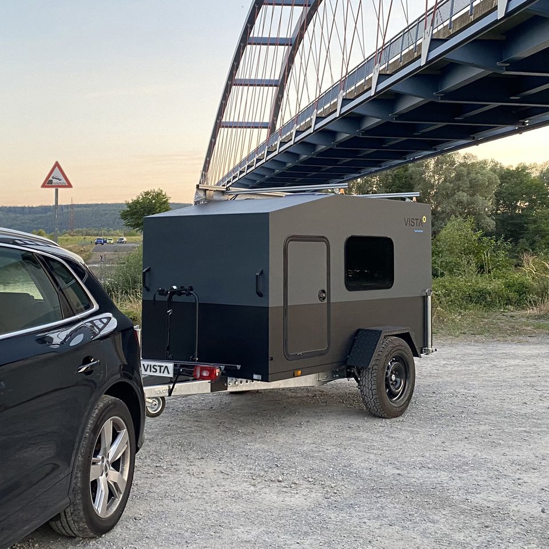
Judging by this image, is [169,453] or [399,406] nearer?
[169,453]

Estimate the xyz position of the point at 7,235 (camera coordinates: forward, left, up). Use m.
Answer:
(3.46, 1.33, 0.19)

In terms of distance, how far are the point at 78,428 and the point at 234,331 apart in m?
2.62

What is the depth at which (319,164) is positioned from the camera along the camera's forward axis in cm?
3083

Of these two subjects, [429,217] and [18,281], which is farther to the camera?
[429,217]

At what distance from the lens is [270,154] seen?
3209 centimetres

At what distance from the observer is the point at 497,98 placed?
16.1 m

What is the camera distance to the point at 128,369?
13.2 ft

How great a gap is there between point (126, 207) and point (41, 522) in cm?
7345

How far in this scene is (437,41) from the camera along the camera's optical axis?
46.3 feet

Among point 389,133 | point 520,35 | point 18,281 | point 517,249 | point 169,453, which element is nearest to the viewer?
point 18,281

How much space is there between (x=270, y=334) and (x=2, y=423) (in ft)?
10.2

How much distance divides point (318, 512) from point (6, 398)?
2.13 meters

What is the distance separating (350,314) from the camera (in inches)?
257

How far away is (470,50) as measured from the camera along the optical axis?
529 inches

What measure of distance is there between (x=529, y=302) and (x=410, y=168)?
97.7 feet

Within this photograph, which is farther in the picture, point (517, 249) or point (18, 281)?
point (517, 249)

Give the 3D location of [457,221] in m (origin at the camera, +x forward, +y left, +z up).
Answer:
(21.83, -5.74, 1.66)

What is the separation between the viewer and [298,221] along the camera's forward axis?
237 inches

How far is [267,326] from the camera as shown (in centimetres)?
577

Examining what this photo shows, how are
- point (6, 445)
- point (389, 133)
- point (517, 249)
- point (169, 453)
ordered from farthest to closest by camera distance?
point (517, 249) > point (389, 133) > point (169, 453) > point (6, 445)

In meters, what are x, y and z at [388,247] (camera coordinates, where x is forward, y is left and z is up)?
(6.96, -1.13, 0.27)

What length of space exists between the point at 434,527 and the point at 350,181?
34187 millimetres
